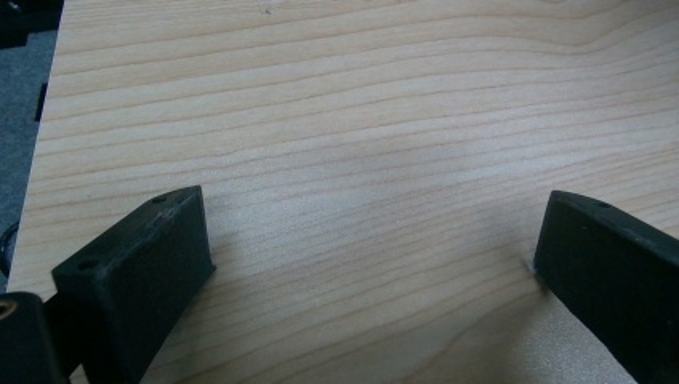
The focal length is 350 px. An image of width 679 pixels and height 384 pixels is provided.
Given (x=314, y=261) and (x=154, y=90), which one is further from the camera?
(x=154, y=90)

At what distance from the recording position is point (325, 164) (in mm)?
112

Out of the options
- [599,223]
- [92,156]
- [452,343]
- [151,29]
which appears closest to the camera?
[599,223]

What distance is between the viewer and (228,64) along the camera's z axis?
130 mm

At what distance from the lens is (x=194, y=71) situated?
0.421 ft

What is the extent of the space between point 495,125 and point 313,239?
74mm

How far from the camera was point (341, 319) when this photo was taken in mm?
92

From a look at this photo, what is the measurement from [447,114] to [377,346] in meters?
0.079

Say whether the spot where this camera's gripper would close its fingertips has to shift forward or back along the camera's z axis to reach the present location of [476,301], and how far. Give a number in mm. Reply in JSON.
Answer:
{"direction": "back", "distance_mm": 19}

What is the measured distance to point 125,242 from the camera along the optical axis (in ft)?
0.198

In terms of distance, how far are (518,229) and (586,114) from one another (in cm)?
5.4

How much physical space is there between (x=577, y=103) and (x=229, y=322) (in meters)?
0.135

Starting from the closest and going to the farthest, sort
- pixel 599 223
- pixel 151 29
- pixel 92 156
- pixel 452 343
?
pixel 599 223 < pixel 452 343 < pixel 92 156 < pixel 151 29

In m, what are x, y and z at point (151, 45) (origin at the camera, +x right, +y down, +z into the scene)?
(-0.073, -0.057, 0.133)

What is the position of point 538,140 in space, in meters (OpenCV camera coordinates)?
(0.067, -0.018, 0.117)

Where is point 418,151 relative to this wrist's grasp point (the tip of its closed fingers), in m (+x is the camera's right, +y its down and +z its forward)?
(0.016, -0.021, 0.001)

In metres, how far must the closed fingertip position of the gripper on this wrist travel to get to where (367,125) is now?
0.031

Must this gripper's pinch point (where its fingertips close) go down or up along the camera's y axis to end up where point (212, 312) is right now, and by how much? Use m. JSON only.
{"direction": "down", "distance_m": 0.025}

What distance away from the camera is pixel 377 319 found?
9.2 centimetres

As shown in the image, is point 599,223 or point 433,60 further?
point 433,60

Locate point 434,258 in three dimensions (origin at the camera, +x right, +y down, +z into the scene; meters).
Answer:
(0.027, 0.019, 0.099)

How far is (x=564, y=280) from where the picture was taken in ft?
0.258

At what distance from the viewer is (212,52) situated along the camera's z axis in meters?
0.132

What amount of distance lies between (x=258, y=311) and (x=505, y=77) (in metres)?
0.117

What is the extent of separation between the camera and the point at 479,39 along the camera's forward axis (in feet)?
0.448
